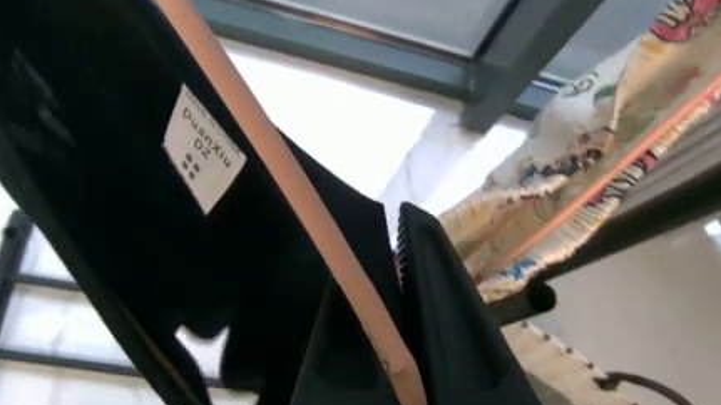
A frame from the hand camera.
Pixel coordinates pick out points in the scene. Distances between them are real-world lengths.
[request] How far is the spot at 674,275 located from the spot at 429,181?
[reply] Somewhere around 0.64 metres.
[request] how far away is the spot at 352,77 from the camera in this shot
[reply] I'd say 1.32 metres.
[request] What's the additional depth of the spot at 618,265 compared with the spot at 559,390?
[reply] Approximately 0.46 metres.
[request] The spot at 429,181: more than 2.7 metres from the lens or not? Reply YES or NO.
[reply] NO
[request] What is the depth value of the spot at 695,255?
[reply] The depth is 1.34 metres.
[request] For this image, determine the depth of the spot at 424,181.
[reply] 1.26 metres.
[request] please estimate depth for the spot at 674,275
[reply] That's 1.31 metres.
